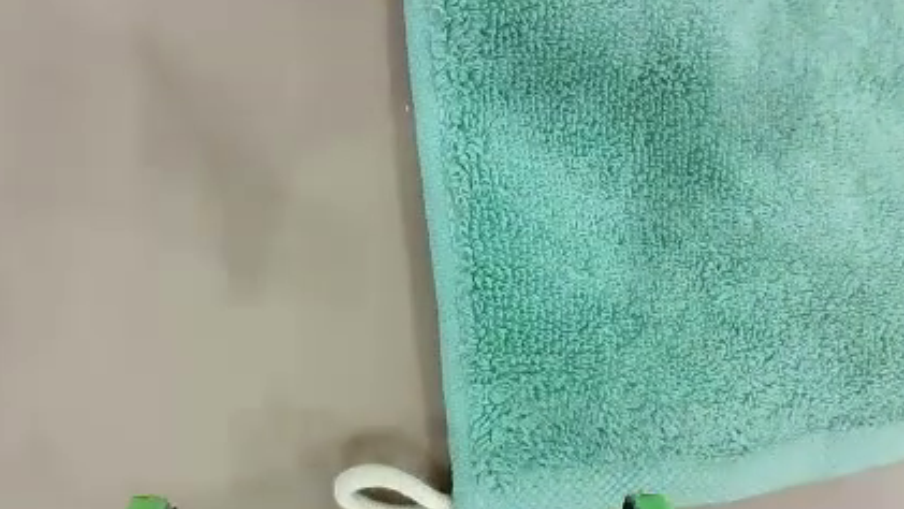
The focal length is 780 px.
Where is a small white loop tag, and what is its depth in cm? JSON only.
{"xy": [391, 495], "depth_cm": 20.3}
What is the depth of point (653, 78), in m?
0.166
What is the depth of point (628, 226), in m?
0.180
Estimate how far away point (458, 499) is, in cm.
20.2
